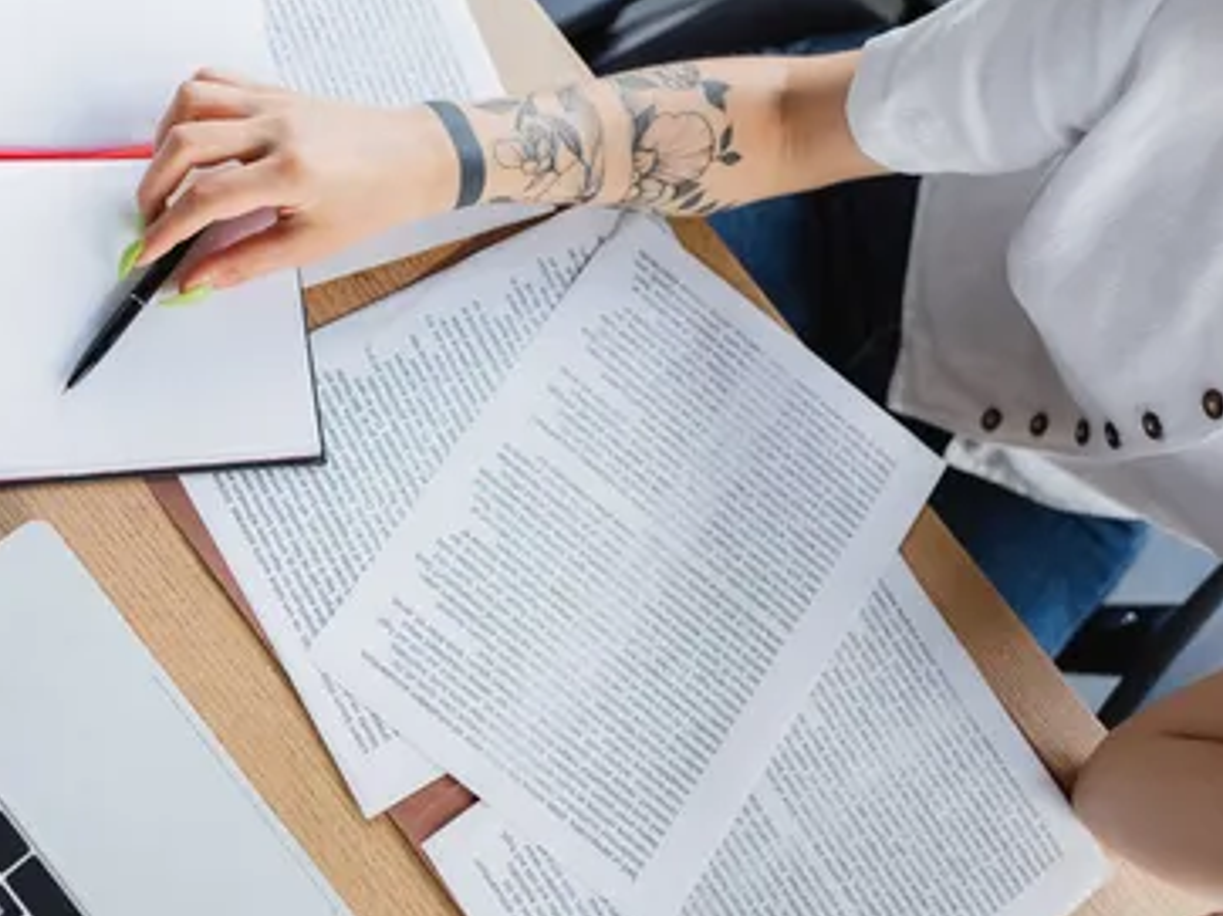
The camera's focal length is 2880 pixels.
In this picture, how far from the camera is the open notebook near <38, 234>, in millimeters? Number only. 1352
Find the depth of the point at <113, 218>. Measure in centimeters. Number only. 137
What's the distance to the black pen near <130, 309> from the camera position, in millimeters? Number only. 1346
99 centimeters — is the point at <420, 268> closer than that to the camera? No.
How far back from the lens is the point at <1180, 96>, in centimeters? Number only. 137
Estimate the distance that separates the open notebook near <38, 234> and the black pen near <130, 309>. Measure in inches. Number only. 2
